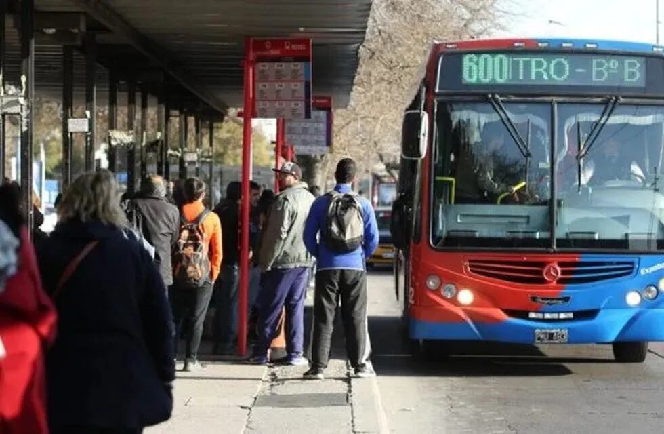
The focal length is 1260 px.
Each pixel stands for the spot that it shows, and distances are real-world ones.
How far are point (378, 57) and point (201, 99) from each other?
7.35m

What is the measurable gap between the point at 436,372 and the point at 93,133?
567cm

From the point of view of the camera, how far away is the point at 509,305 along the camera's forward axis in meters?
11.9

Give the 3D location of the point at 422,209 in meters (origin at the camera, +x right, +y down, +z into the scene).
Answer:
(0.87, -0.07, 12.18)

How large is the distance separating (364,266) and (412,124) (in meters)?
1.53

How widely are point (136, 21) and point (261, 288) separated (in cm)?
385

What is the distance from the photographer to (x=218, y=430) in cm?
866

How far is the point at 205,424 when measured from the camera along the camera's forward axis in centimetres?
891

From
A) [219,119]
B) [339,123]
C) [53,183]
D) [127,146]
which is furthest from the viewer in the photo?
[53,183]

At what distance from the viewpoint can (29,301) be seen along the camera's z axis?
4.38 metres

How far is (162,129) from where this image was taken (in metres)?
23.0

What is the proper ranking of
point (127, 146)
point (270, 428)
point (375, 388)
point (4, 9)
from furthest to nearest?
point (127, 146)
point (4, 9)
point (375, 388)
point (270, 428)

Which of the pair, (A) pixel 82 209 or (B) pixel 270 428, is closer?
(A) pixel 82 209

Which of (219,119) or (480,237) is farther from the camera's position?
(219,119)

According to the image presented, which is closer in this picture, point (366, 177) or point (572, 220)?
point (572, 220)

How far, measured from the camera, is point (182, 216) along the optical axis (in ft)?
37.8

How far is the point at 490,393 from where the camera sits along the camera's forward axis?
1141 cm

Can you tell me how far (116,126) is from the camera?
19.5 metres

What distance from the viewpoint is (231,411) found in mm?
9461

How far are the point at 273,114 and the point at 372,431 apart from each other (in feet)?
16.9

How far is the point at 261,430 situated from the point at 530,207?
14.6ft

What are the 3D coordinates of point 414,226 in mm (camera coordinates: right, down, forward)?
(808, 96, 12391)

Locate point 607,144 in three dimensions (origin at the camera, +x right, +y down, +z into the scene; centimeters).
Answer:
(263, -69, 1207)
